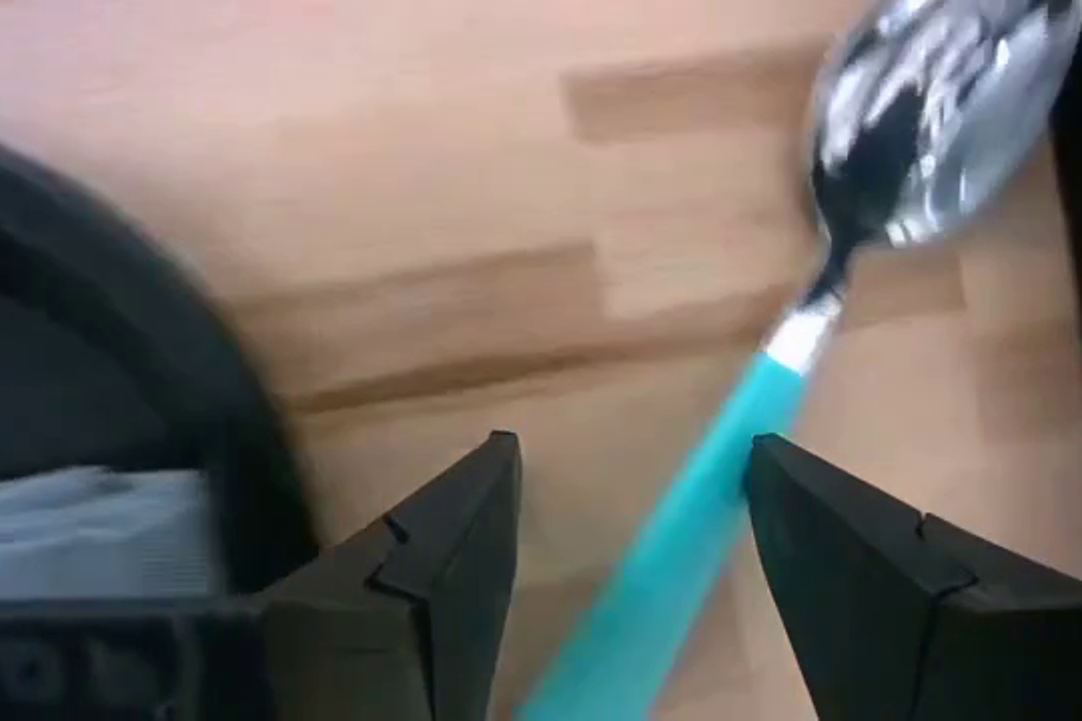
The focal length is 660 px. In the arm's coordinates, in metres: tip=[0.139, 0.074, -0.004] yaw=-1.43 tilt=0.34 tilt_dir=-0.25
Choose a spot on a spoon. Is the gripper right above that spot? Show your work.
Spoon: pixel (754, 401)
Spot straight below the gripper: (637, 453)
Gap right in the picture ≈ 0.020 m
Gap up in the picture ≈ 0.009 m
Picture right, in the arm's axes = (cos(yaw), sin(yaw)) = (cos(-1.43), sin(-1.43)) = (0.140, -0.990)
Picture up, in the arm's axes = (-sin(yaw), cos(yaw)) = (0.990, 0.140)
Move = gap right × picture right + gap up × picture up = 0.020 × (0.140, -0.990) + 0.009 × (0.990, 0.140) = (0.012, -0.019) m
Target = tip + move = (0.139, 0.074) + (0.012, -0.019) = (0.151, 0.055) m
Distance to move = √(0.012² + (-0.019)²) = 0.022 m
Lined up (within 0.02 m)? 0.022 ≥ 0.02, so no
